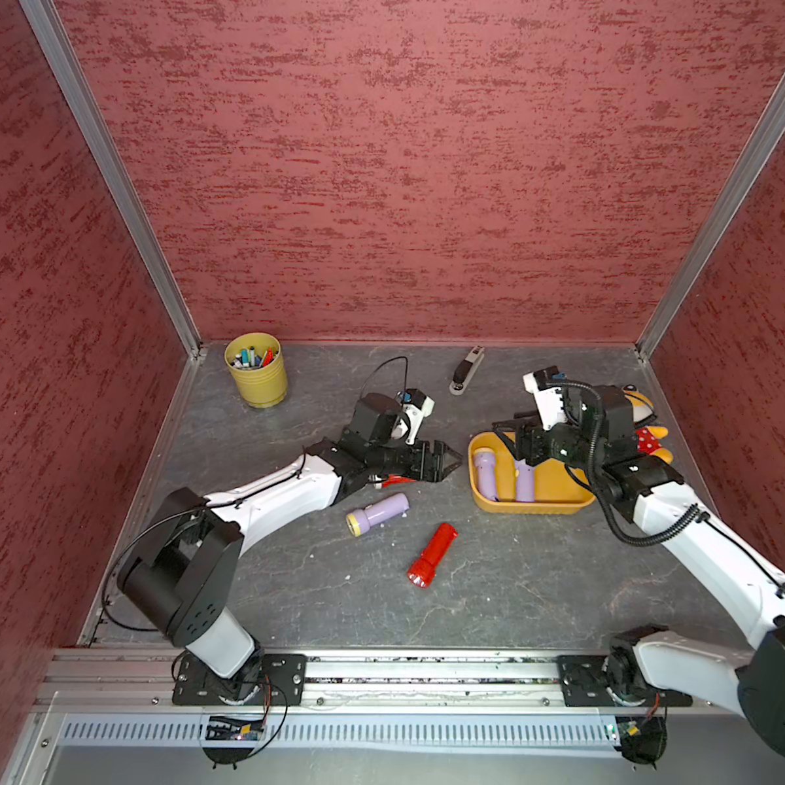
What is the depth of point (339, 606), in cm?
82.9
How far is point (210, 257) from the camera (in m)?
1.06
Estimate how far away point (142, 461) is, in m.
1.04
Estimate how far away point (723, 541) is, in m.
0.50
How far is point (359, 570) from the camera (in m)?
0.87
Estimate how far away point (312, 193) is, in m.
0.94
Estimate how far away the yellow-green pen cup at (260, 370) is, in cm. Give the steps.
Physical size ≈ 17.8 cm
Endpoints: (242, 333), (278, 406)
Apparent size = √((278 − 242)² + (406 − 333)²) = 81 px
Focal length ≈ 470 px
Depth = focal length × physical size / apparent size = 470 × 17.8 / 81 = 103.3 cm
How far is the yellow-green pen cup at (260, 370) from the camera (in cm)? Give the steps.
Physical size ≈ 11.1 cm
Endpoints: (236, 382), (283, 358)
Apparent size = √((283 − 236)² + (382 − 358)²) = 53 px
Depth = focal length × physical size / apparent size = 470 × 11.1 / 53 = 98.4 cm
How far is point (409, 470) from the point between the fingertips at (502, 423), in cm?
18.4
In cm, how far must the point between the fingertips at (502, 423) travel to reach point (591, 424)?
21.1
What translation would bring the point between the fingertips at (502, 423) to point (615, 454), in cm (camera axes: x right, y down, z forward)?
10.9, 2.7, -19.1
